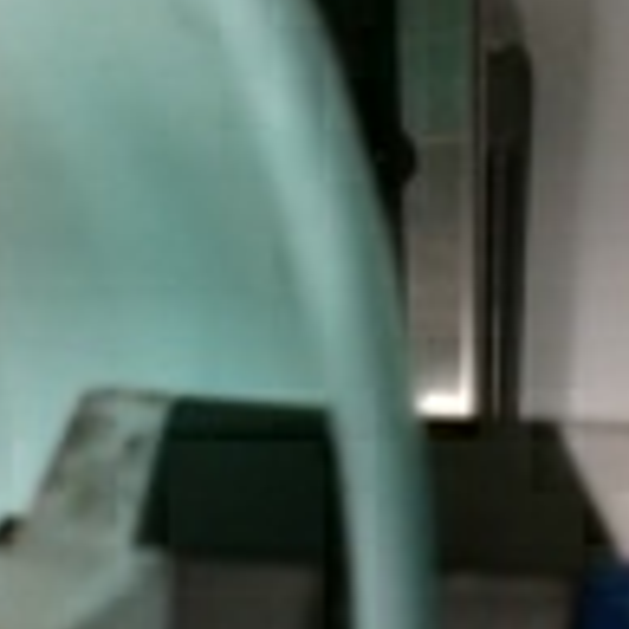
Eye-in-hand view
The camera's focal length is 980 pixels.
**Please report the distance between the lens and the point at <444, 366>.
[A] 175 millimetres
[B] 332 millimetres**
[A] 175 millimetres

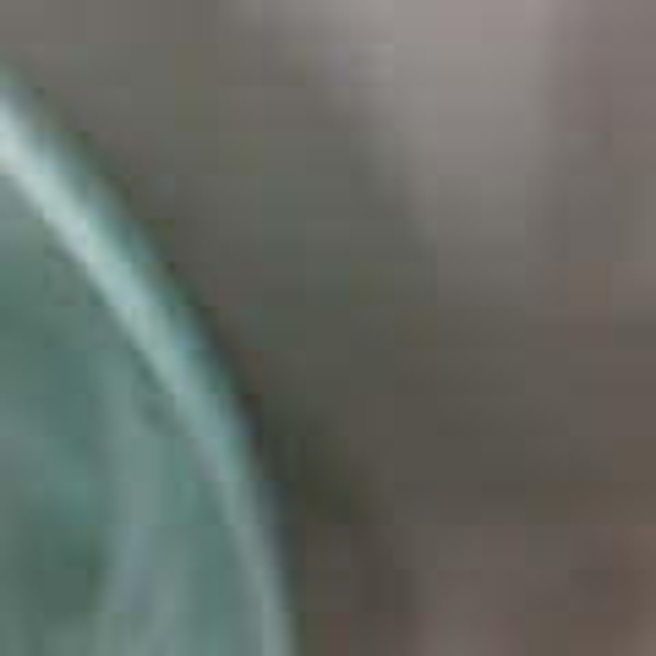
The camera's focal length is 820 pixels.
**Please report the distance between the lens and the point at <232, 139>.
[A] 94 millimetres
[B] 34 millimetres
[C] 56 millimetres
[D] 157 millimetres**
[A] 94 millimetres

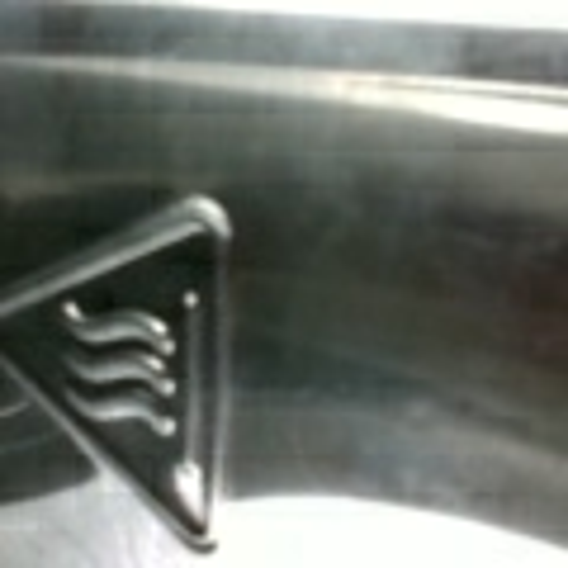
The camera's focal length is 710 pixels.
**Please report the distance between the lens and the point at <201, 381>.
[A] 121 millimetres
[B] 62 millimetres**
[B] 62 millimetres

